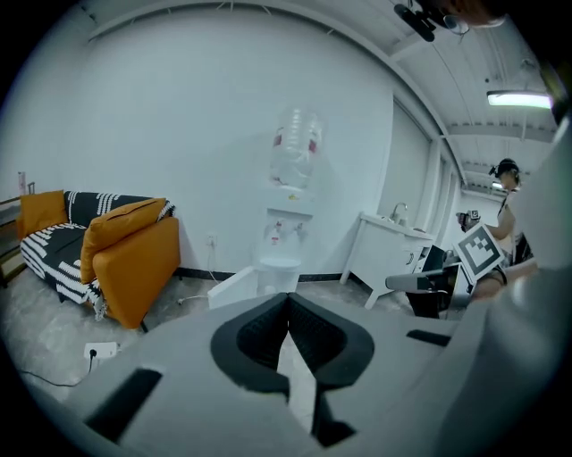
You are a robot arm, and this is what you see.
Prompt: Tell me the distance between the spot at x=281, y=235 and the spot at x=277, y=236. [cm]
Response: around 2.1 centimetres

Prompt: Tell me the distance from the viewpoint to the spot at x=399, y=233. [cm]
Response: around 88.6 centimetres

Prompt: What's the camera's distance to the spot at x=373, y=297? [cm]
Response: around 102.0 centimetres

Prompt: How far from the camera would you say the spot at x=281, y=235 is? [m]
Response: around 0.717 metres

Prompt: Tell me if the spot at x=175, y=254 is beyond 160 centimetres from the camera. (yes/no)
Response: no

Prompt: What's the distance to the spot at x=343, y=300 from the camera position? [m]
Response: around 1.138 metres

